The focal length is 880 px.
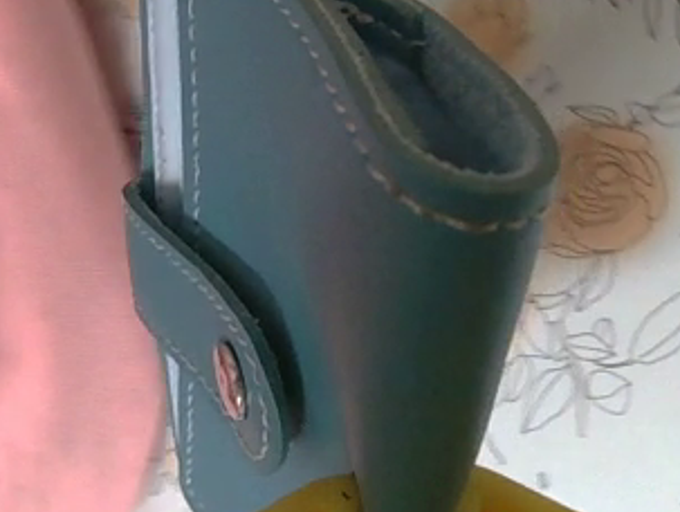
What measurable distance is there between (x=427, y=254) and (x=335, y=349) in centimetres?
2.1

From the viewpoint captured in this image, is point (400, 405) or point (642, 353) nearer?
point (400, 405)

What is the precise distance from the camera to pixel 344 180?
72 millimetres

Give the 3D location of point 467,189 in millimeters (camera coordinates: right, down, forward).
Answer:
(9, -5, 62)

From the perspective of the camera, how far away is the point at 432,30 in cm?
8.9

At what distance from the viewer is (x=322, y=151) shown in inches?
3.05

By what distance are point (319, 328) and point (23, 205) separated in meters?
0.128

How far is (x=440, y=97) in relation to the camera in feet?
0.278

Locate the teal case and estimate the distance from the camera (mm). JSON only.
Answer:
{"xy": [337, 232], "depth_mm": 76}

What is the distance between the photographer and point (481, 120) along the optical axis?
0.256 feet

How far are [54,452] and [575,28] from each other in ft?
0.501

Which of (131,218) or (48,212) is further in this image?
(48,212)

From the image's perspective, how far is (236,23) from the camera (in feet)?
0.312

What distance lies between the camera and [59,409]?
21.1cm

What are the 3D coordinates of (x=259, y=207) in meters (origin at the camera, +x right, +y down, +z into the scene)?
(-0.009, -0.006, 0.102)

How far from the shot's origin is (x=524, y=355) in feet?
0.609

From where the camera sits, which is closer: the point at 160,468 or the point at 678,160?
the point at 678,160
